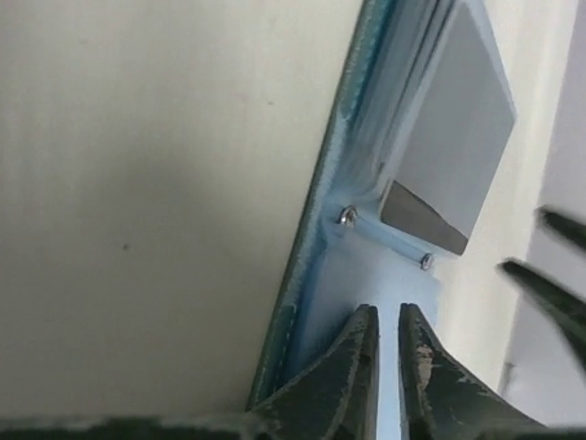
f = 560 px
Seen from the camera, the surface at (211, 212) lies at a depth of 10cm.
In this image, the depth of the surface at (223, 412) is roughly 11cm.
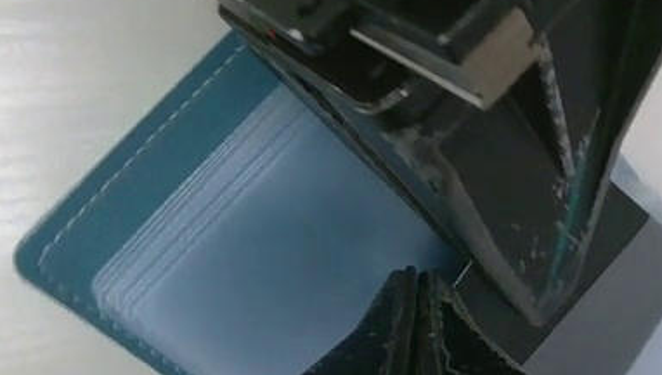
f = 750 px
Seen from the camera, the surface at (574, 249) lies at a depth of 15cm.
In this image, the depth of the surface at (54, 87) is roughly 14cm.
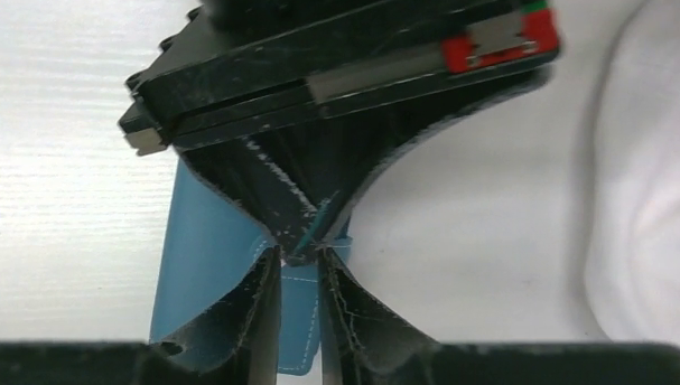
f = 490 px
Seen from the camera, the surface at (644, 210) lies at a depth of 22cm.
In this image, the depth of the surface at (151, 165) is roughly 21cm.
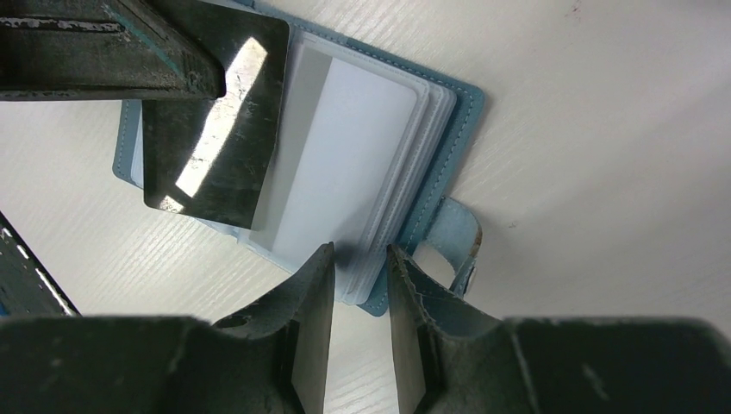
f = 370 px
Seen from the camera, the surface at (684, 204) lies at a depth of 12cm.
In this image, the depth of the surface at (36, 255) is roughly 24cm.
